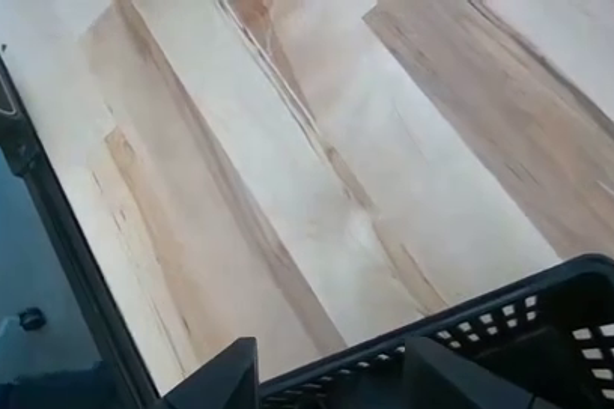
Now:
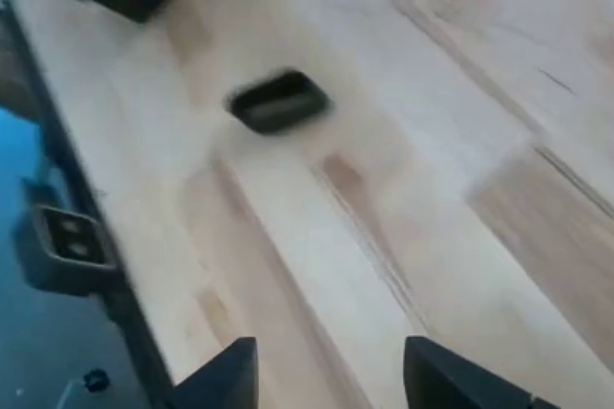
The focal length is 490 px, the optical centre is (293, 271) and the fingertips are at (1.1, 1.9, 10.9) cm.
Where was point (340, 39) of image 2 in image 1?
out of view
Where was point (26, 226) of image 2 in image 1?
out of view
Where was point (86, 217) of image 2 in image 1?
out of view
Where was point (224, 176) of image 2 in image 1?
[128, 12]
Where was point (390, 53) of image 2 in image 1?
out of view
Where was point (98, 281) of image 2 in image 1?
[0, 131]
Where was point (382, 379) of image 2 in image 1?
[286, 209]
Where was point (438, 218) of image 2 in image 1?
[341, 44]
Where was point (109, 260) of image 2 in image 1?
[12, 108]
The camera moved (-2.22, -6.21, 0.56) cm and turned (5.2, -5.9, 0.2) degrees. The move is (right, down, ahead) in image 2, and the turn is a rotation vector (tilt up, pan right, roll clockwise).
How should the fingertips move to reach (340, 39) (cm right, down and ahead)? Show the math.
Match in image 1: out of view, so can't triangulate
Estimated depth ~ 26.8 cm
Right of the camera = (x - centre x) * depth / focal length = (340 - 293) * 26.8 / 490 = 2.6 cm
Down from the camera = (y - centre y) * depth / focal length = (39 - 271) * 26.8 / 490 = -12.7 cm
From the fingertips = (right, down, depth) - fingertips = (2.6, -12.7, 26.8) - (1.1, 1.9, 10.9) = (1.5, -14.6, 15.9) cm
Would closing now pinch that exact spot? no
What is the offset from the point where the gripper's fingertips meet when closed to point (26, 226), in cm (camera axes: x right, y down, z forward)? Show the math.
Match in image 1: out of view, so can't triangulate
Estimated depth ~ 28.3 cm
Right of the camera ~ -15.6 cm
Down from the camera ~ -2.7 cm
From the fingertips = (right, down, depth) - fingertips = (-15.6, -2.7, 28.3) - (1.1, 1.9, 10.9) = (-16.7, -4.6, 17.4) cm
Would closing now pinch that exact spot? no
